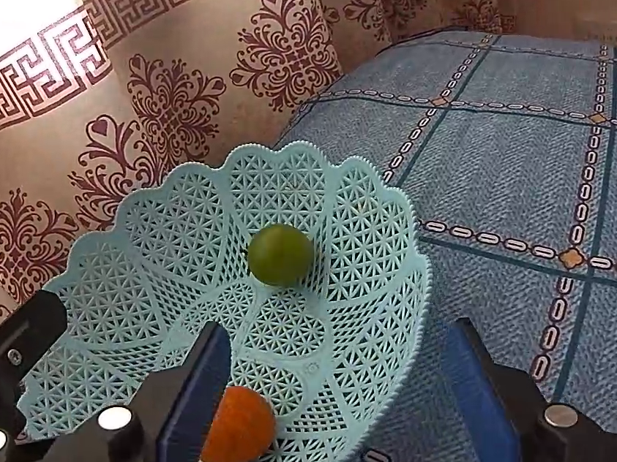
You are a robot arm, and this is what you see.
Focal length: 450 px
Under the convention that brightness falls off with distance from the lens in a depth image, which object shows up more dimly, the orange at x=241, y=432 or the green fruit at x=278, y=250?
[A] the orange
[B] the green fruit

[B] the green fruit

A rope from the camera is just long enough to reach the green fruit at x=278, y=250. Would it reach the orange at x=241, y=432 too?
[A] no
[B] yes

[B] yes

